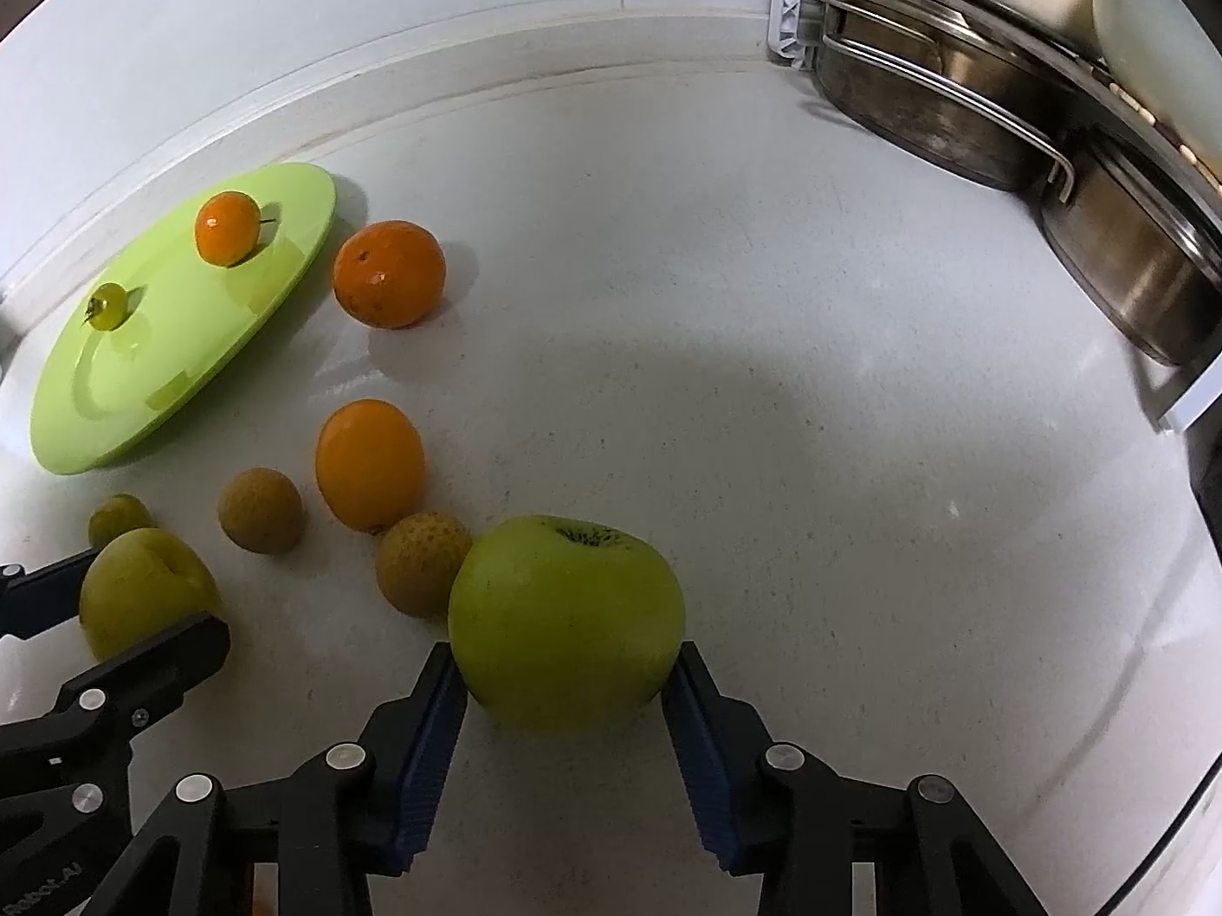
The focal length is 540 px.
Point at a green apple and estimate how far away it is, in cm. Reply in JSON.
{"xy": [567, 617], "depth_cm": 9.2}
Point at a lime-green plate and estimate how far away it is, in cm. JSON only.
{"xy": [111, 386], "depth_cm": 20.0}
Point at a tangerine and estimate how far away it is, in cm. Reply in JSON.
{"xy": [390, 269], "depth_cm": 16.2}
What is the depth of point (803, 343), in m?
0.171
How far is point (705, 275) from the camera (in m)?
0.188
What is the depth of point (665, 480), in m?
0.154
